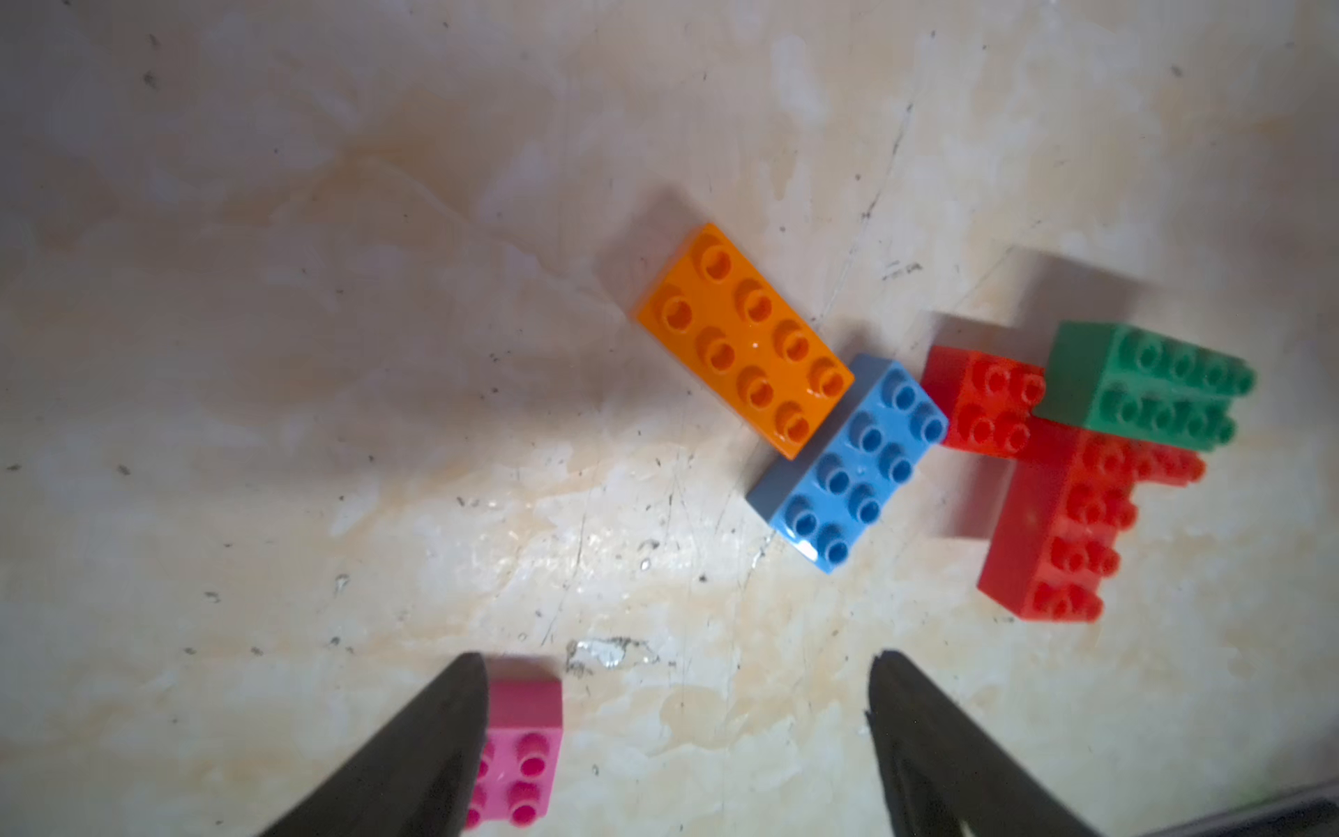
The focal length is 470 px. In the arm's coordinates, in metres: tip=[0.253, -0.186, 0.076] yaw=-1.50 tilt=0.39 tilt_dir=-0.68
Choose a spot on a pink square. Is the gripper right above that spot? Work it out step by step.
Pink square: pixel (513, 786)
Going straight down, the gripper lands at: (621, 538)
Offset right in the picture ≈ -0.038 m
Offset up in the picture ≈ -0.064 m
Picture right, in the arm's axes = (cos(yaw), sin(yaw)) = (cos(-1.50), sin(-1.50)) = (0.071, -0.997)
Picture up, in the arm's axes = (-sin(yaw), cos(yaw)) = (0.997, 0.071)
Move = offset right × picture right + offset up × picture up = -0.038 × (0.071, -0.997) + (-0.064) × (0.997, 0.071) = (-0.067, 0.033) m
Goal = tip + move = (0.253, -0.186) + (-0.067, 0.033) = (0.186, -0.153) m
Distance to move = √((-0.067)² + 0.033²) = 0.075 m
Lined up (within 0.02 m)? 0.075 ≥ 0.02, so no
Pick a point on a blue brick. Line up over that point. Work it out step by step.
Blue brick: pixel (820, 495)
Going straight down, the gripper lands at: (621, 538)
Offset right in the picture ≈ 0.061 m
Offset up in the picture ≈ 0.016 m
Picture right, in the arm's axes = (cos(yaw), sin(yaw)) = (cos(-1.50), sin(-1.50)) = (0.071, -0.997)
Picture up, in the arm's axes = (-sin(yaw), cos(yaw)) = (0.997, 0.071)
Move = offset right × picture right + offset up × picture up = 0.061 × (0.071, -0.997) + 0.016 × (0.997, 0.071) = (0.020, -0.060) m
Goal = tip + move = (0.253, -0.186) + (0.020, -0.060) = (0.273, -0.246) m
Distance to move = √(0.020² + (-0.060)²) = 0.063 m
Lined up before the move (within 0.02 m)? 0.063 ≥ 0.02, so no
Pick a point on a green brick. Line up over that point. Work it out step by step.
Green brick: pixel (1137, 385)
Going straight down, the gripper lands at: (621, 538)
Offset right in the picture ≈ 0.163 m
Offset up in the picture ≈ 0.048 m
Picture right, in the arm's axes = (cos(yaw), sin(yaw)) = (cos(-1.50), sin(-1.50)) = (0.071, -0.997)
Picture up, in the arm's axes = (-sin(yaw), cos(yaw)) = (0.997, 0.071)
Move = offset right × picture right + offset up × picture up = 0.163 × (0.071, -0.997) + 0.048 × (0.997, 0.071) = (0.059, -0.159) m
Goal = tip + move = (0.253, -0.186) + (0.059, -0.159) = (0.312, -0.345) m
Distance to move = √(0.059² + (-0.159)²) = 0.170 m
Lined up before the move (within 0.02 m)? 0.170 ≥ 0.02, so no
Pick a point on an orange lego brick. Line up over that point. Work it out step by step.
Orange lego brick: pixel (713, 309)
Going straight down, the gripper lands at: (621, 538)
Offset right in the picture ≈ 0.023 m
Offset up in the picture ≈ 0.070 m
Picture right, in the arm's axes = (cos(yaw), sin(yaw)) = (cos(-1.50), sin(-1.50)) = (0.071, -0.997)
Picture up, in the arm's axes = (-sin(yaw), cos(yaw)) = (0.997, 0.071)
Move = offset right × picture right + offset up × picture up = 0.023 × (0.071, -0.997) + 0.070 × (0.997, 0.071) = (0.071, -0.018) m
Goal = tip + move = (0.253, -0.186) + (0.071, -0.018) = (0.324, -0.204) m
Distance to move = √(0.071² + (-0.018)²) = 0.073 m
Lined up before the move (within 0.02 m)? 0.073 ≥ 0.02, so no
